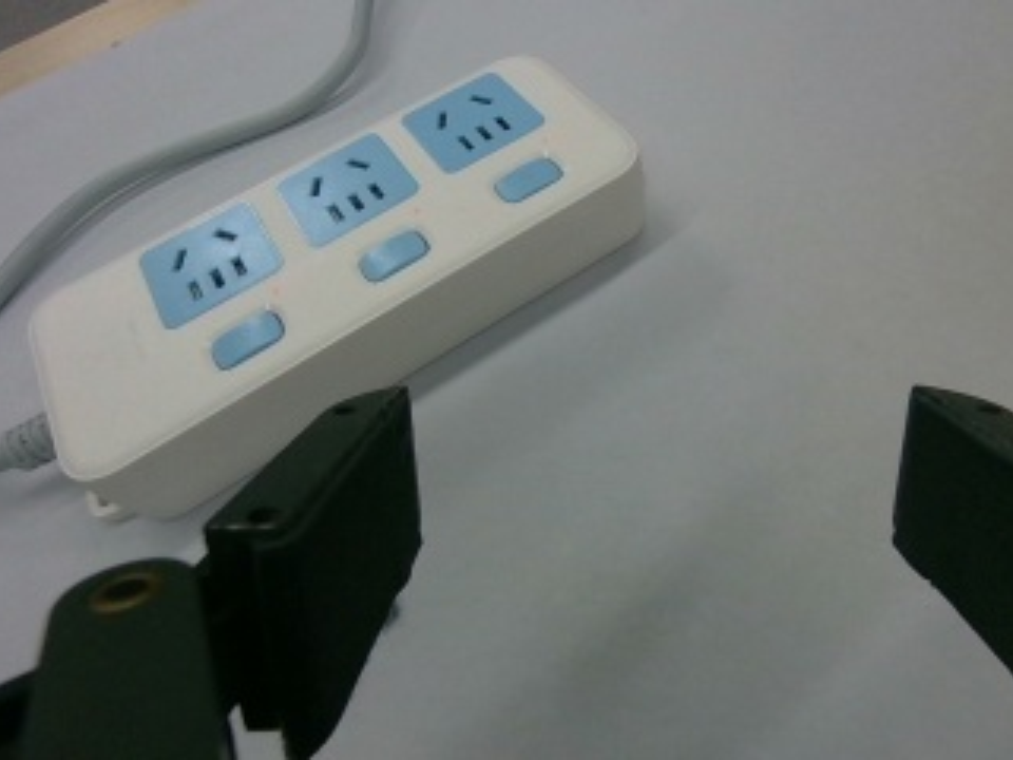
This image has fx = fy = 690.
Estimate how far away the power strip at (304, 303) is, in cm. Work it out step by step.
Physical size ≈ 16.6 cm
Edge pixels: (56, 436), (623, 133)
Apparent size = √((623 − 56)² + (436 − 133)²) = 643 px
Depth = focal length × physical size ÷ apparent size = 690 × 16.6 ÷ 643 = 17.8 cm
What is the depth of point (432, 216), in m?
0.188
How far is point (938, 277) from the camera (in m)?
0.196
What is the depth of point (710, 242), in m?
0.212
